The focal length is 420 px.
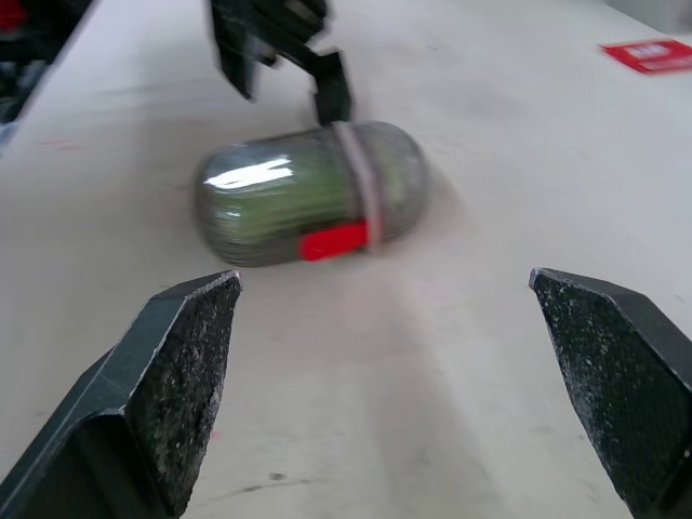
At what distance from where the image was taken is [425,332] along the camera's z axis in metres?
0.174

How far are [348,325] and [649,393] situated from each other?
122mm

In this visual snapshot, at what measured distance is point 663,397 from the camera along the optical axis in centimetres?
6.1

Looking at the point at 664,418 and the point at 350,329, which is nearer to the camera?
the point at 664,418

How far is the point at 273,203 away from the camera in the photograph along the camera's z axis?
0.608ft

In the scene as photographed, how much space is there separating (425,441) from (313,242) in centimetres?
9.4

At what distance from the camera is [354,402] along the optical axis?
0.153 m

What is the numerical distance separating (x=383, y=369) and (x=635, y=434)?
10.1 centimetres

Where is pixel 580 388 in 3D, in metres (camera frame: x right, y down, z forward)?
(0.046, 0.026, 0.084)

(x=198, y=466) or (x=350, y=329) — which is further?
(x=350, y=329)

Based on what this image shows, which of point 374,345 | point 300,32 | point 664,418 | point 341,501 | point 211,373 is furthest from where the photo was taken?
point 300,32

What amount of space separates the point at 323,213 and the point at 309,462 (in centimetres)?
10.0

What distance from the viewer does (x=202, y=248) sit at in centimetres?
21.3

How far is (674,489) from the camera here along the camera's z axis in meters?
0.060

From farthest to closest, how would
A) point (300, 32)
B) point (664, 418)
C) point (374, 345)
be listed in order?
1. point (300, 32)
2. point (374, 345)
3. point (664, 418)

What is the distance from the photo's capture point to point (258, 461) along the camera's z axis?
0.139m

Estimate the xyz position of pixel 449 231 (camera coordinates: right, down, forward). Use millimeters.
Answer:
(52, -14, 219)

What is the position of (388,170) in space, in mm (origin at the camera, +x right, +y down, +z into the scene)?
(18, -41, 193)

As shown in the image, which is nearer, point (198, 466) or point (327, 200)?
point (198, 466)

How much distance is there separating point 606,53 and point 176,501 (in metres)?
0.480

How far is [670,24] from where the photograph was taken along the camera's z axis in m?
0.418

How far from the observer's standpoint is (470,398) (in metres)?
0.153
